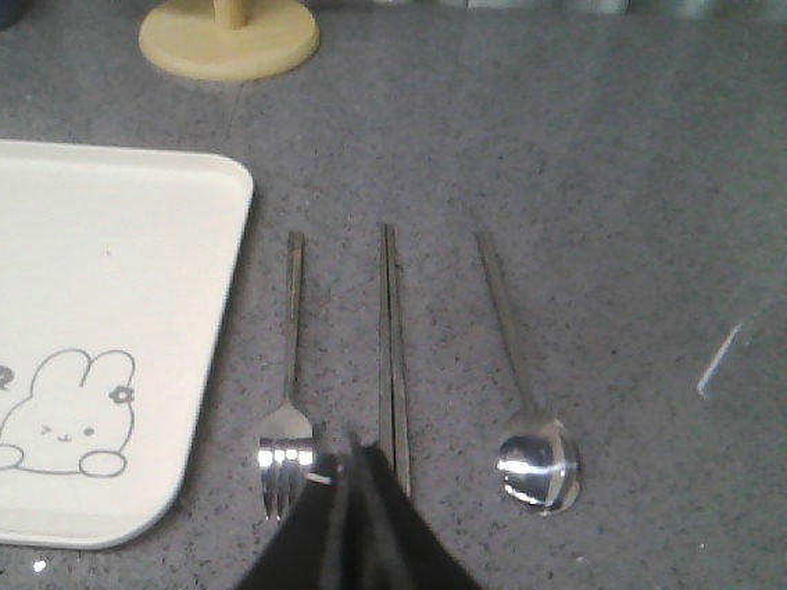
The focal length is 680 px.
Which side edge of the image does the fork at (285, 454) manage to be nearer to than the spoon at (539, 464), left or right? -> left
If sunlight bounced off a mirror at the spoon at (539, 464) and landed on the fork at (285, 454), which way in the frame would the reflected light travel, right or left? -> left
